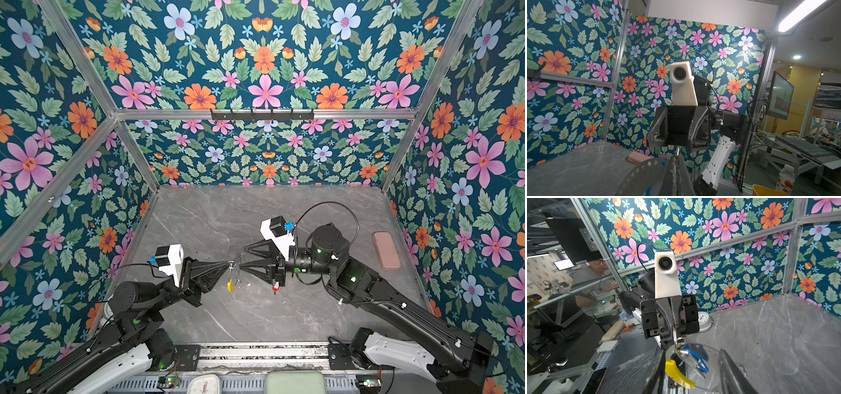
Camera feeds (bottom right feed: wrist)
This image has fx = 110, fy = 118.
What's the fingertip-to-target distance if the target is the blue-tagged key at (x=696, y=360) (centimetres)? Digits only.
1.5
